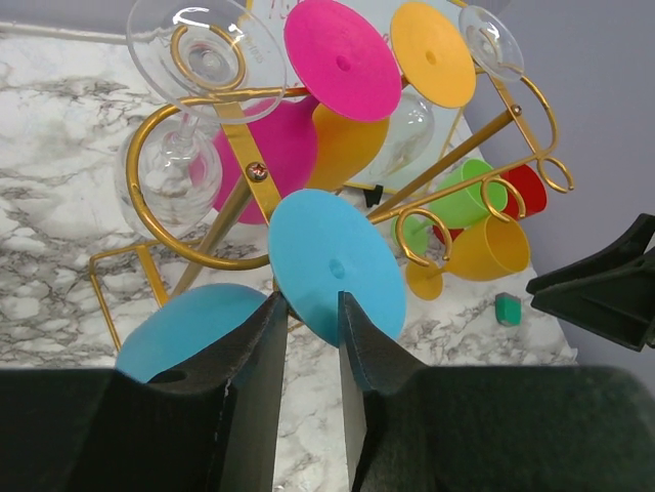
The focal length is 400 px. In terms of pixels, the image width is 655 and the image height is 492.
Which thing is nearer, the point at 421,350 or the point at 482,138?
the point at 482,138

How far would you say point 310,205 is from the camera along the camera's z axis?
6.86 inches

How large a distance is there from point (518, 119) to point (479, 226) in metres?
0.228

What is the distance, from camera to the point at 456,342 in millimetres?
639

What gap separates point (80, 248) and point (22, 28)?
30.1 cm

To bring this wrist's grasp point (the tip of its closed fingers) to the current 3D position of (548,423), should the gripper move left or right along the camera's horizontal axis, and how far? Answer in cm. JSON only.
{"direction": "right", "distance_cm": 2.4}

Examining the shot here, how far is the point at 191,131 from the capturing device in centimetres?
23.0

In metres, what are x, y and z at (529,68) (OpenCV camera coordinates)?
(0.394, -0.362, 0.787)

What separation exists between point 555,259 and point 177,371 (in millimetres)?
886

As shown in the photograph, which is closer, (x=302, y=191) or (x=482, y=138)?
(x=302, y=191)

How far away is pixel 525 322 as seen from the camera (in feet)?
2.404

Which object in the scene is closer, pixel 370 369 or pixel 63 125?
pixel 370 369

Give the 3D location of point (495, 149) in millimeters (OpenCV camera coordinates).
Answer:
(363, -224, 879)

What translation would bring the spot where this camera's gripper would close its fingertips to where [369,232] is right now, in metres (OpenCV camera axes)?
(0.025, -0.028, 0.039)

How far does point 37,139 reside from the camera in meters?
0.457

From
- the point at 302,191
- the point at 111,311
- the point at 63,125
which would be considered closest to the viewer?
the point at 302,191

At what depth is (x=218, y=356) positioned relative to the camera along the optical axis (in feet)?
0.282

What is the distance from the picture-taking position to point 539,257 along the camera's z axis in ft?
2.757

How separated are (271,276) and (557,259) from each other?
604mm

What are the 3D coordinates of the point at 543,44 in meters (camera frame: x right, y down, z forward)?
(0.408, -0.394, 0.758)

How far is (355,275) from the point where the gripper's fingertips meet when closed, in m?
0.029

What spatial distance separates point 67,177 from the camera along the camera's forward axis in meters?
0.457

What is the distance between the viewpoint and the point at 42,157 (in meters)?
0.453

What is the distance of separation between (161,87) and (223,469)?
5.90 inches

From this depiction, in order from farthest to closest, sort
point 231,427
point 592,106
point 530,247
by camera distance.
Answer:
point 530,247
point 592,106
point 231,427

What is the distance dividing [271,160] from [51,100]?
0.380 metres

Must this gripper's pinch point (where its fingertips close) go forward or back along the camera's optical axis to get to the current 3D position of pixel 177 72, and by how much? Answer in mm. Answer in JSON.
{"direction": "forward", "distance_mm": 19}
